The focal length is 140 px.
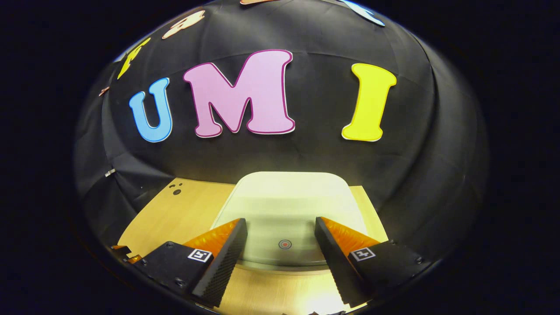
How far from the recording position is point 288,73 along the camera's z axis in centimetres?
29.6

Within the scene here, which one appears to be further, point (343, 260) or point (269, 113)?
point (269, 113)

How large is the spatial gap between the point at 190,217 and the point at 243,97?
1.839 feet

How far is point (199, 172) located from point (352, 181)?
0.728 m

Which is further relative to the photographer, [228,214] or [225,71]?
[225,71]

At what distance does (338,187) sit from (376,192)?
1.792 ft

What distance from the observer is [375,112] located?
12.76 inches

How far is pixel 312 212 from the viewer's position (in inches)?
7.06

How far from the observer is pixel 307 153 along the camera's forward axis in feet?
1.521

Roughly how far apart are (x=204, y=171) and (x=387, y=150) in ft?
2.628

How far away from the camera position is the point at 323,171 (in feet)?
1.723

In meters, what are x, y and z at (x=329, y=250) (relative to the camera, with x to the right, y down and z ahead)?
(0.041, 0.083, 0.090)

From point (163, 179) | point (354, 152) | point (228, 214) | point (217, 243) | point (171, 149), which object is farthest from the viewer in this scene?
point (163, 179)

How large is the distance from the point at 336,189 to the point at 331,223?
0.105 m

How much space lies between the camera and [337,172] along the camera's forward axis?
20.55 inches

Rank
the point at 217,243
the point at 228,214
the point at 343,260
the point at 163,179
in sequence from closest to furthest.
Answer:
the point at 343,260
the point at 217,243
the point at 228,214
the point at 163,179

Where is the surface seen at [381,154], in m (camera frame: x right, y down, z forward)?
(0.386, -0.035, 0.430)

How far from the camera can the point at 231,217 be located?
172 millimetres

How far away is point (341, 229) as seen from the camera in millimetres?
113

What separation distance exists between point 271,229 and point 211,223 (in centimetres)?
42.7

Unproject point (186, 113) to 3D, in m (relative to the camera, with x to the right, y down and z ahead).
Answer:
(-0.325, -0.194, 0.385)

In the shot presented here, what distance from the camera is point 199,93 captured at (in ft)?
1.106

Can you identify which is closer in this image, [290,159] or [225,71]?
[225,71]
